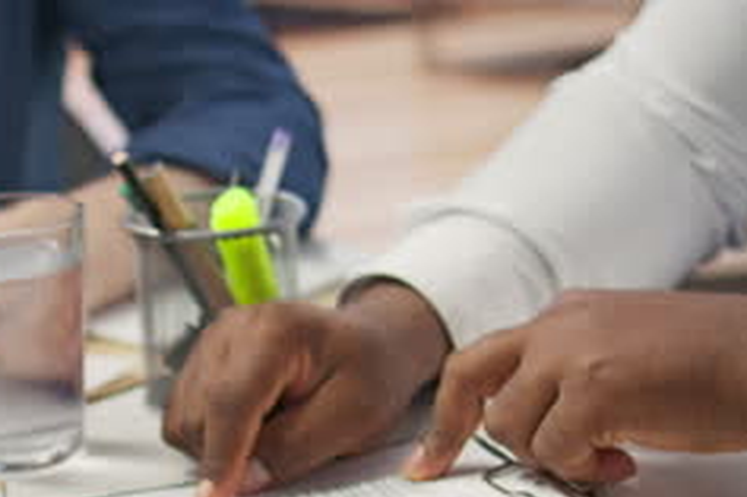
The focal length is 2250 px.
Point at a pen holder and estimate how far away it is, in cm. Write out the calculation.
Position in the image: (178, 276)
Endpoints: (144, 349), (280, 194)
Apparent size = sqrt((280 - 144)^2 + (349 - 194)^2) = 206 px
Actual size ≈ 9.2 cm
Distance from the camera = focal length * actual size / apparent size = 2250 * 9.2 / 206 = 100.5 cm
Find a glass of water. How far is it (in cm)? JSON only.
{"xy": [11, 324], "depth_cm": 96.4}
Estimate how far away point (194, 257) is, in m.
0.98
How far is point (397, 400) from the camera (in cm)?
94.6
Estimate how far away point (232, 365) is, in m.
0.92
